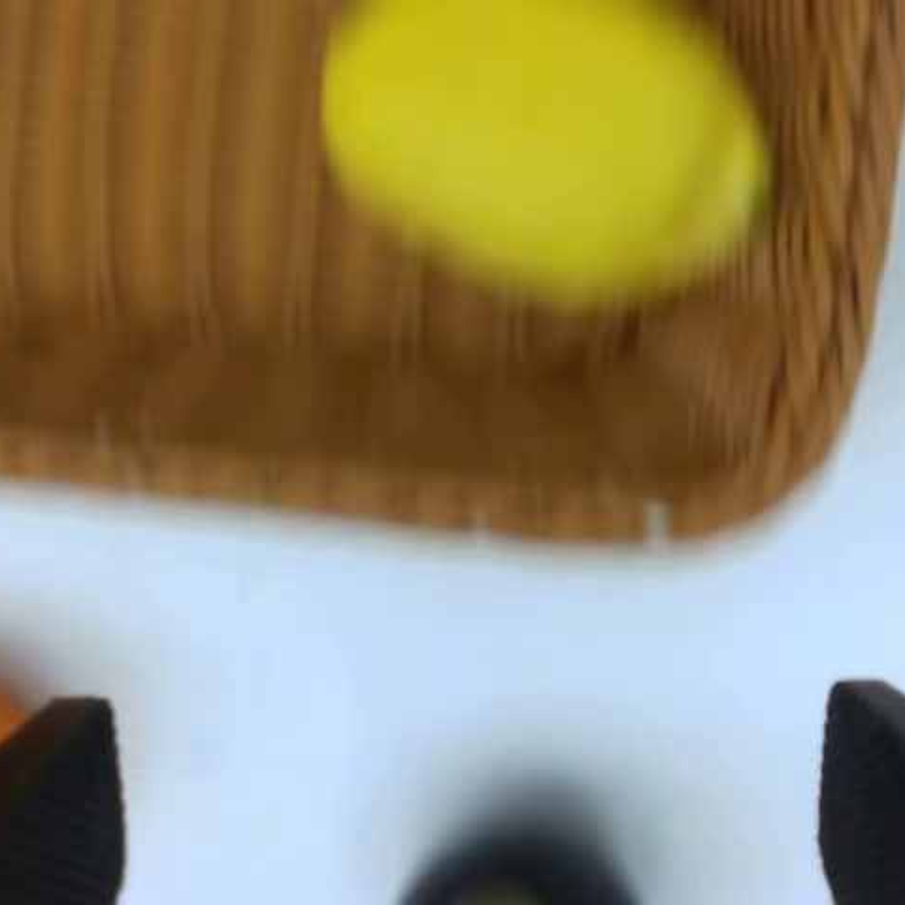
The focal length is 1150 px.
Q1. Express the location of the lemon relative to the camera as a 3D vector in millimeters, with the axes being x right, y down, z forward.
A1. (26, -61, 229)

